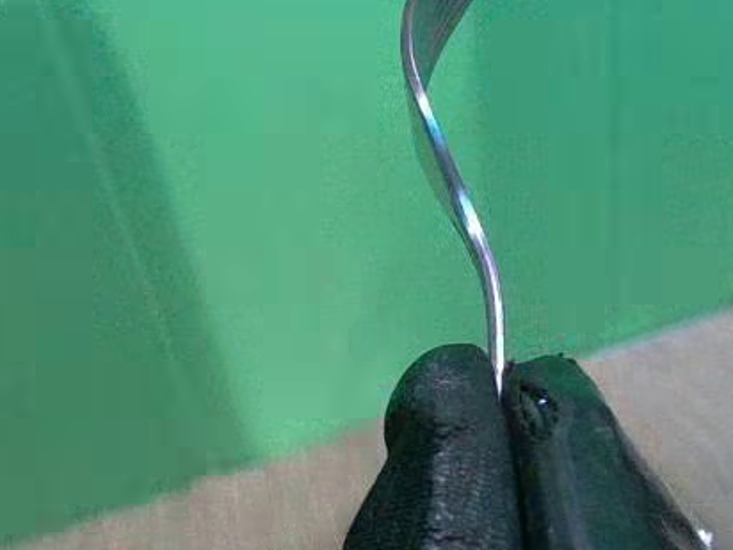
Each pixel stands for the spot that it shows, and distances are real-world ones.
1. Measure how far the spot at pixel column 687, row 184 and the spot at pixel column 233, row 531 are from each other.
I get 237 mm.
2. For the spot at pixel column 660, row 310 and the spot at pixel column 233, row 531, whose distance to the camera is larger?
The spot at pixel column 660, row 310 is the farther one.
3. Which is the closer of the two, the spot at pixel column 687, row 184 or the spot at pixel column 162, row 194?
The spot at pixel column 162, row 194, it seems.
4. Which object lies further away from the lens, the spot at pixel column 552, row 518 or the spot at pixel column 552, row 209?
The spot at pixel column 552, row 209 is the farther one.
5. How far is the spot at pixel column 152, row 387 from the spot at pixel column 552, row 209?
About 170 mm.
